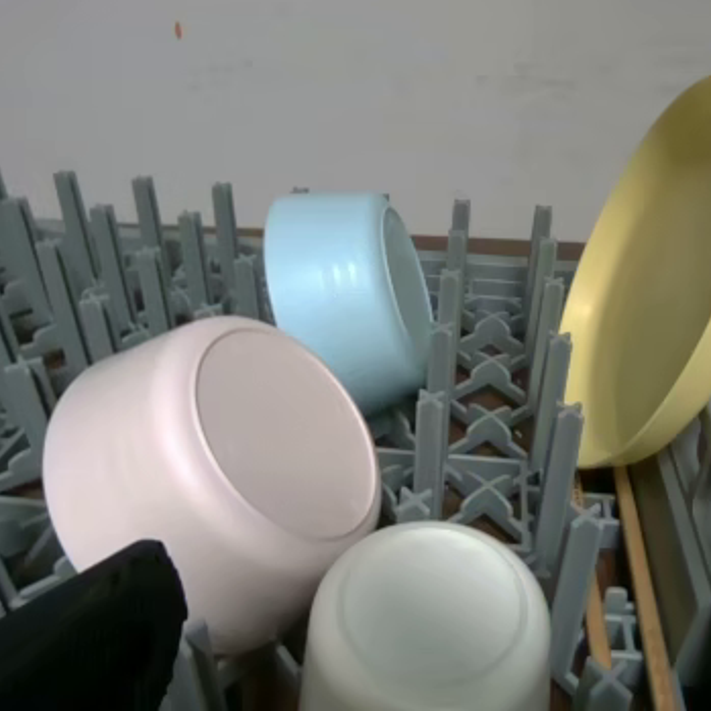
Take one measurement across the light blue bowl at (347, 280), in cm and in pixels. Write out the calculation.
Physical size ≈ 10.4 cm
Edge pixels: (323, 195), (377, 410)
Size in pixels = √((377 - 323)² + (410 - 195)²) = 222 px
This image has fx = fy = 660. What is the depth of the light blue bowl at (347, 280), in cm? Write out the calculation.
Depth = focal length × physical size / size in pixels = 660 × 10.4 / 222 = 30.9 cm
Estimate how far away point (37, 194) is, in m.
0.598
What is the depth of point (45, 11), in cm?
52.1
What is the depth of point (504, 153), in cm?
58.4
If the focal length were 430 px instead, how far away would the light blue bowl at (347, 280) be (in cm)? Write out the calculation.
Depth = focal length × physical size / size in pixels = 430 × 10.4 / 222 = 20.1 cm
